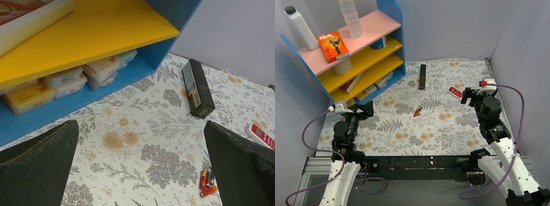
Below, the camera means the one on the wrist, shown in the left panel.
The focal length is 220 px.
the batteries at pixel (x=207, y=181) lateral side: Right.
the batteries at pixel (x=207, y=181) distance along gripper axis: 3 in.
